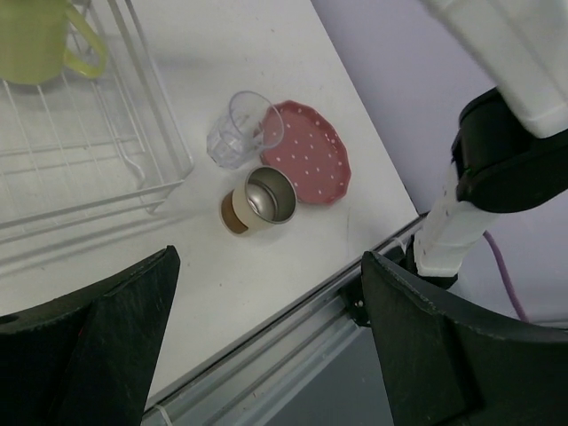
How far the fingers are from the dish rack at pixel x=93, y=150? I need it in centimeters. Number only. 34.6
Work out how far left or right the pale yellow-green mug is from the claw. I need it in centimeters. 20.5 to the left
From the jaws, how far left or right is the small steel cup? I need it in centimeters. 2.7 to the left
how far do the fingers have to go forward to get to the pale yellow-green mug
I need it in centimeters. Number only. 22.1
